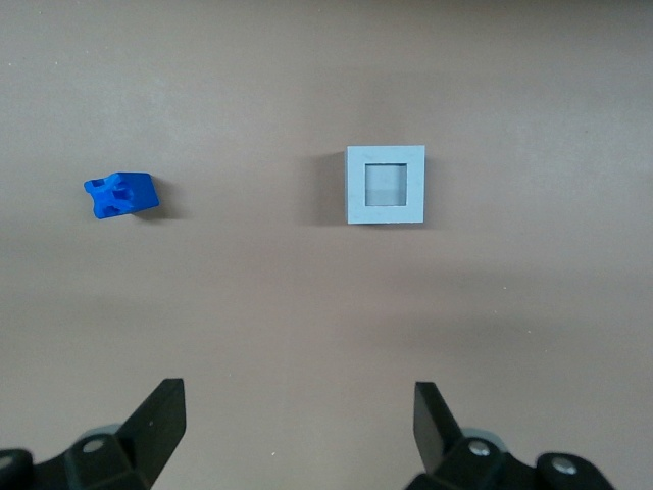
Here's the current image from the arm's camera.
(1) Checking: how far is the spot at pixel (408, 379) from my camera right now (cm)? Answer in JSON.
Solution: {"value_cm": 58.9}
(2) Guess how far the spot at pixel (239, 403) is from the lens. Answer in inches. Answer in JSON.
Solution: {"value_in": 23.2}
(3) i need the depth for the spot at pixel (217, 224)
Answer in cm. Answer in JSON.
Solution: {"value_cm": 54.3}
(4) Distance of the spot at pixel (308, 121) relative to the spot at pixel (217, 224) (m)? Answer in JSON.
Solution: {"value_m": 0.186}
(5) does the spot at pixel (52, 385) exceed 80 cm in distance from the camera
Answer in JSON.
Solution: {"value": false}
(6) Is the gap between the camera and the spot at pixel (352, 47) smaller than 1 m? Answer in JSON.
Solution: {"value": true}
